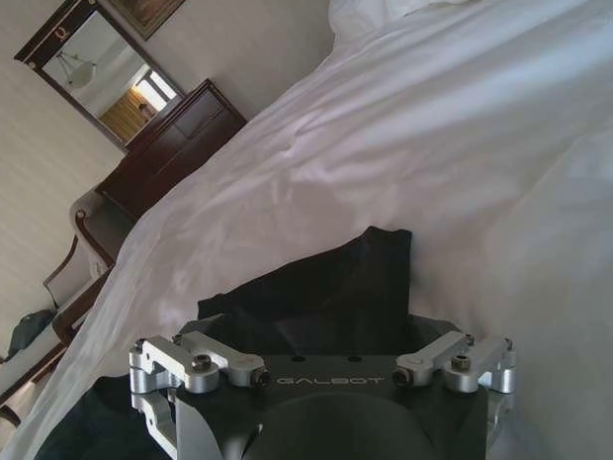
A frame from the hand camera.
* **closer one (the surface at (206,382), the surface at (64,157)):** The surface at (206,382).
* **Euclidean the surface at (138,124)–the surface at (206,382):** 3.36 meters.
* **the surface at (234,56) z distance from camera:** 3.07 meters.
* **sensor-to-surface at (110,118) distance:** 3.02 meters.
